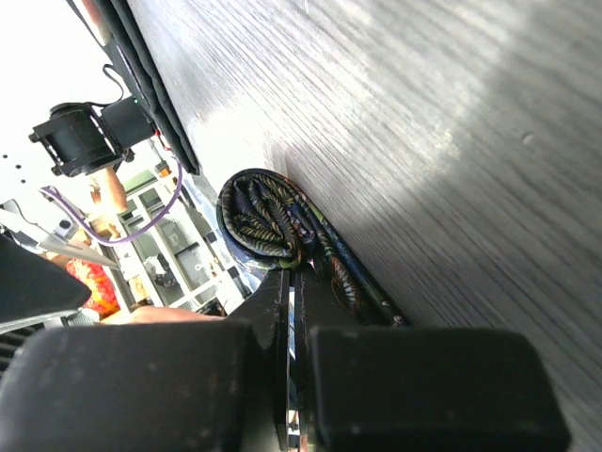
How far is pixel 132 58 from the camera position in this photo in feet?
0.961

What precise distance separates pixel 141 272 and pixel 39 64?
10.471ft

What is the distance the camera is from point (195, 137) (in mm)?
311

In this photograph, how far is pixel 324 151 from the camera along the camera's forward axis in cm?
9.9

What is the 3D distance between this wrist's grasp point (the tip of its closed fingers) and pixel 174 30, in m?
0.127

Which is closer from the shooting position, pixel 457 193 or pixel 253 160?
pixel 457 193

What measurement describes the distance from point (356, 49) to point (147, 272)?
3.911 metres

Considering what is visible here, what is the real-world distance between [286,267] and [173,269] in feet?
12.146

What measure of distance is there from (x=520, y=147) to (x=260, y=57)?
0.256ft

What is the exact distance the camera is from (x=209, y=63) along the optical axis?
0.151 meters

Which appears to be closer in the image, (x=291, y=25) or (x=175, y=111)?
(x=291, y=25)

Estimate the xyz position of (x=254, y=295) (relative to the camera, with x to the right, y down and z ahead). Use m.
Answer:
(-0.014, 0.020, 0.104)

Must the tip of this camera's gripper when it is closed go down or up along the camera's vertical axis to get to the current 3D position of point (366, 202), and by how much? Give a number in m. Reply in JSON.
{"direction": "up", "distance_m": 0.024}

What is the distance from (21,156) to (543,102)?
1.808 feet

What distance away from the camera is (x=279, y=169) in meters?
0.144

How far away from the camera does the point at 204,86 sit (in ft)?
0.594

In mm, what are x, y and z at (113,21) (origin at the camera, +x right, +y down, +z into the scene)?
(-137, -147, 263)

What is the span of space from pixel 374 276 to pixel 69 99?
854mm

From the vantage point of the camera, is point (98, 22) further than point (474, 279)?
Yes

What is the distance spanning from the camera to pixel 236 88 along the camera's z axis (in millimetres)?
138

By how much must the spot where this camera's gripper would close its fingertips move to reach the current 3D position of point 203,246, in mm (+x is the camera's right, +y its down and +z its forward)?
(-945, 180, 3388)

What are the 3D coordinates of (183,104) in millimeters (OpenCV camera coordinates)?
(-89, -90, 274)

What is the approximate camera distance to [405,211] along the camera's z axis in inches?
3.13

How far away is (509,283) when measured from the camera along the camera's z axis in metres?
0.062

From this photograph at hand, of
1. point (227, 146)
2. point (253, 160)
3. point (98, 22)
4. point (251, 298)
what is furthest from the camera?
point (98, 22)

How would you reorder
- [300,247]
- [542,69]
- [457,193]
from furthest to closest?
1. [300,247]
2. [457,193]
3. [542,69]

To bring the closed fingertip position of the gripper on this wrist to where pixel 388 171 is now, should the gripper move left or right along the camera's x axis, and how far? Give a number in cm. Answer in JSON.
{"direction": "right", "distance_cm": 2.1}
